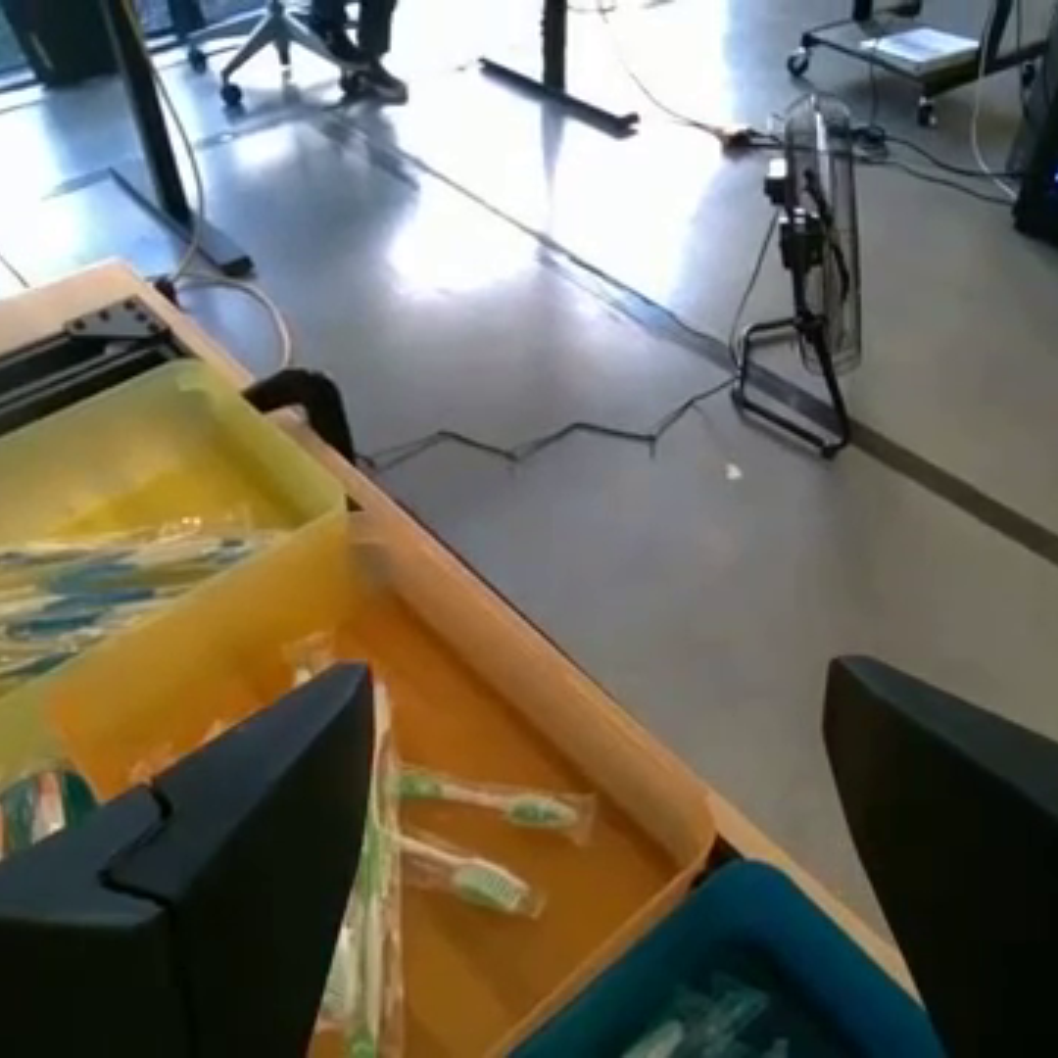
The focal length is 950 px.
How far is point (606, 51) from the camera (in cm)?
344.8
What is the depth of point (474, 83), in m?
3.318
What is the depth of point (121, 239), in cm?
255.4
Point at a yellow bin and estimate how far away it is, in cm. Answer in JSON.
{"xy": [160, 454], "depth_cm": 62.4}
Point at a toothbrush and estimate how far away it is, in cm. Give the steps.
Position in the image: (486, 883)
Edge pixels: (404, 851), (535, 903)
Size in the image = √((535 - 404)² + (903 - 851)²) = 141 px
Actual size ≈ 6.3 cm
Depth = focal length × actual size / size in the image = 950 × 6.3 / 141 = 42.4 cm
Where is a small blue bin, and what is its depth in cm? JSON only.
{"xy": [747, 930], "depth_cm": 37.3}
